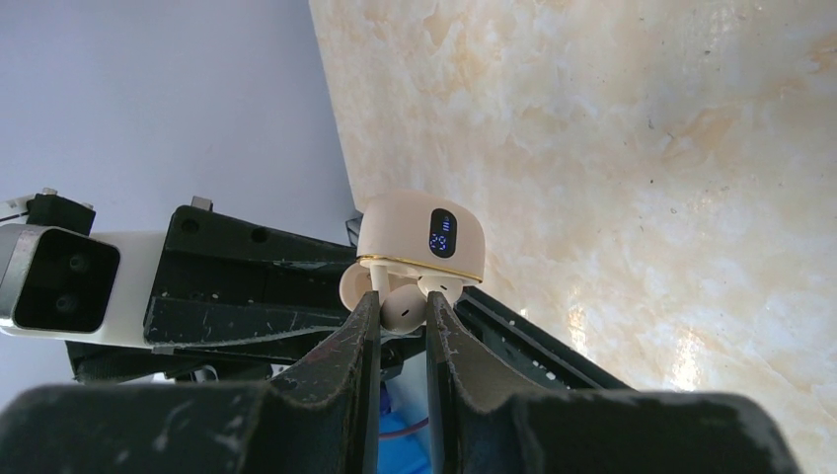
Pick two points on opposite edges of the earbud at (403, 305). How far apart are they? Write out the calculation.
Physical span ≈ 1.6 cm
Edge pixels: (403, 286), (403, 334)
Span in pixels = 334 - 286 = 48 px
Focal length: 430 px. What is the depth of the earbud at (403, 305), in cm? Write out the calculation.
Depth = focal length · physical span / span in pixels = 430 · 1.6 / 48 = 14.3 cm
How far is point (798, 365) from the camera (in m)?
0.19
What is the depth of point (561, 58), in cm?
25.2
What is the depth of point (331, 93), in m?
0.64
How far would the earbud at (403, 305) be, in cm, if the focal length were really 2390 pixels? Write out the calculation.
Depth = focal length · physical span / span in pixels = 2390 · 1.6 / 48 = 79.7 cm
